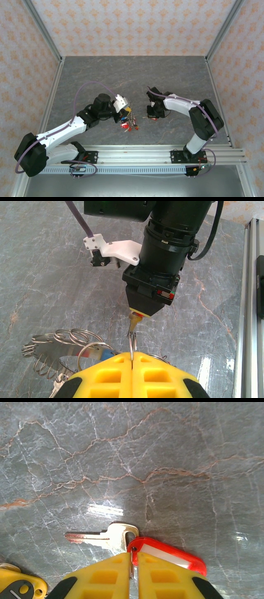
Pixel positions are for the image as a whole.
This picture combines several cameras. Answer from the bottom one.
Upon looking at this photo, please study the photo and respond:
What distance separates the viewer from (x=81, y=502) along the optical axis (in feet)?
0.316

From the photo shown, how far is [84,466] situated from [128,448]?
0.089ft

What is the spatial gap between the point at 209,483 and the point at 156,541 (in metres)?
0.043

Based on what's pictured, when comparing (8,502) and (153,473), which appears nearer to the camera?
(153,473)

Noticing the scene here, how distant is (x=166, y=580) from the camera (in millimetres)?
72

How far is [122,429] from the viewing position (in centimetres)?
7.5

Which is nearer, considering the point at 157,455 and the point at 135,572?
the point at 157,455

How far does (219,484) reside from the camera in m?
0.074

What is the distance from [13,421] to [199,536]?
0.118 m

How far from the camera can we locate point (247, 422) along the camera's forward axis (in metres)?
0.063

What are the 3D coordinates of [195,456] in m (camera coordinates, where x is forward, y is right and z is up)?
(0.072, 0.027, 0.019)

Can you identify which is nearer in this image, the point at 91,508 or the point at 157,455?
the point at 157,455

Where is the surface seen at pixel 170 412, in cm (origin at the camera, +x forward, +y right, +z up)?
(6.7, 1.5, 3.7)

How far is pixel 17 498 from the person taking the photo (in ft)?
0.352

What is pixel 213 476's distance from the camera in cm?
7.3

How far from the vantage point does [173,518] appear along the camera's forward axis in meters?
0.086

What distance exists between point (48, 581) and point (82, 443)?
12.3 centimetres
